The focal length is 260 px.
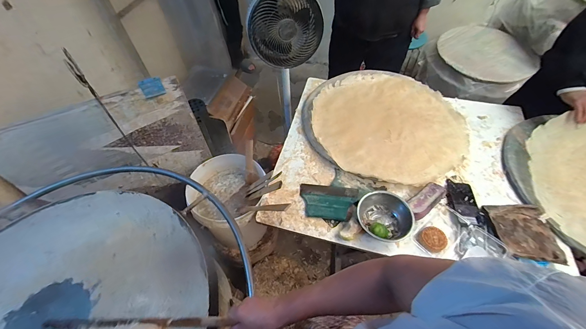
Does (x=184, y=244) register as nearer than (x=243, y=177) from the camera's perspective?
Yes

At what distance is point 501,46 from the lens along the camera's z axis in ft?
5.49

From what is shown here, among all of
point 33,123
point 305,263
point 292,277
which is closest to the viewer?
point 33,123

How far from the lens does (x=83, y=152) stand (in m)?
0.88

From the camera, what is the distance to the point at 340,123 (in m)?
1.05

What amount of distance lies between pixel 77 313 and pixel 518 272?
2.385 feet

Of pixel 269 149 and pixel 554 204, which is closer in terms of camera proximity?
pixel 554 204

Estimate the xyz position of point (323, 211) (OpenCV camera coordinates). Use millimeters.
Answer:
(99, 154, 845)

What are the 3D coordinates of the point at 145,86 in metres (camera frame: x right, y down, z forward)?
(-0.475, -0.252, 0.837)

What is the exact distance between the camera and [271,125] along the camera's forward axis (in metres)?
2.10

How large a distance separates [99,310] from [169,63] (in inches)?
53.17

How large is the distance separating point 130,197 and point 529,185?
4.065 feet

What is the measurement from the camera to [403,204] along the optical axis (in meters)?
0.81

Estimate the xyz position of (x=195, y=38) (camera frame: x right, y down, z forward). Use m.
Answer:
(-0.635, -0.821, 1.682)

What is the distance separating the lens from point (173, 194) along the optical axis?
89.1 cm

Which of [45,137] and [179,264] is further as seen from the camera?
[45,137]

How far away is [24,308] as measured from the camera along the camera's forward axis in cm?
54.1

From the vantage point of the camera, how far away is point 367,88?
3.835 feet

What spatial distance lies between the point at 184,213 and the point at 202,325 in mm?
285

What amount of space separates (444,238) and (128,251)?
2.803 feet

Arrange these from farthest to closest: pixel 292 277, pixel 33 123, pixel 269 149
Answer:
pixel 269 149 → pixel 292 277 → pixel 33 123

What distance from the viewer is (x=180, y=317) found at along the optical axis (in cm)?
52.7

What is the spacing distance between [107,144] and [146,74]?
0.56 metres
